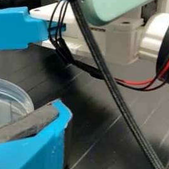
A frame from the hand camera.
How far into the scene is point <118, 35>, counting from the camera? A rough figure will do.
=> 0.19m
I wonder if point <144, 49> is further away from the camera than point <6, 32>. Answer yes or no.
=> no
How far from the camera would you say point <146, 16> is? A rough figure will do.
=> 0.19m
Depth to point <129, 49>, please. A rough figure will do.
=> 0.19m
